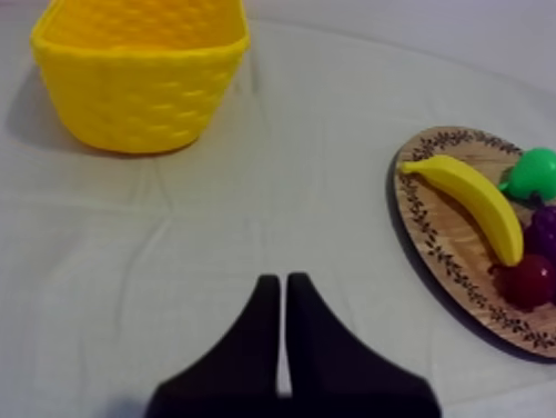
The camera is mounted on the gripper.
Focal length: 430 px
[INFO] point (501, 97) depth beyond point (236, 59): 33.4 centimetres.
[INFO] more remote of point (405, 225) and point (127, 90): Point (405, 225).
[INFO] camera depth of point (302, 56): 60.5 centimetres.
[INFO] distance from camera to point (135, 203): 36.5 centimetres.
